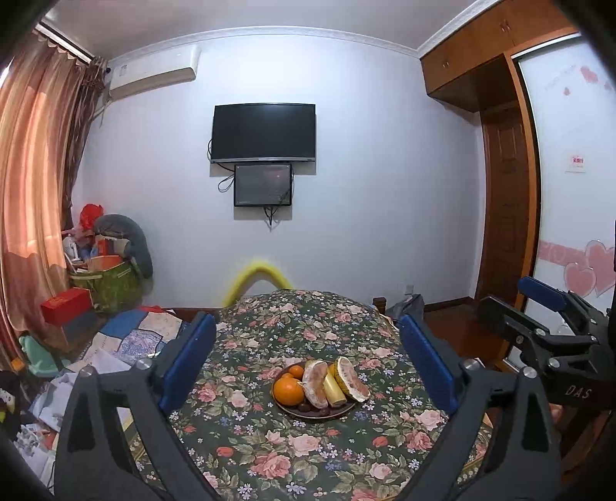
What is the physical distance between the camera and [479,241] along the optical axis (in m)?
1.96

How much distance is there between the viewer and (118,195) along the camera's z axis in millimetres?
1408

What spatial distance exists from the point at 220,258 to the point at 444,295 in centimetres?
209.7

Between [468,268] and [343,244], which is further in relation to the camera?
[468,268]

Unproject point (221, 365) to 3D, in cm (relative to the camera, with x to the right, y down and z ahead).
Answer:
(-21.7, 29.2, 51.4)

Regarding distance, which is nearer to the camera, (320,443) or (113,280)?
(320,443)

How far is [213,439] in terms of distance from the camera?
0.28m

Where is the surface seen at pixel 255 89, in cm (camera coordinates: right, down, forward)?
(-39.5, -118.9, 145.5)

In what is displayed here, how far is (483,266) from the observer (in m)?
1.91

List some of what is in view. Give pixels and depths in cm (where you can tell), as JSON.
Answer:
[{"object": "dark round plate", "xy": [341, 413], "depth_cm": 37.0}, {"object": "wardrobe", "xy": [564, 205]}, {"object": "floral tablecloth", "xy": [308, 455]}, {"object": "banana", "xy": [333, 388], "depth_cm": 41.1}]

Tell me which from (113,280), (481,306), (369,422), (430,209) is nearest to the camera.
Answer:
(481,306)

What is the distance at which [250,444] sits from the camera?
29.3 cm

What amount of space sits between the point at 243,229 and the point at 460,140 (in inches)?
84.31

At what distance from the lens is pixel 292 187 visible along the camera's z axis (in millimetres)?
1637

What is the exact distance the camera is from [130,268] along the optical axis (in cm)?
139.2

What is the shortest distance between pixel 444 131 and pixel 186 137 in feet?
7.19

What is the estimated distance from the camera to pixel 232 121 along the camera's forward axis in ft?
4.64

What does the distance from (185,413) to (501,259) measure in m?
2.44
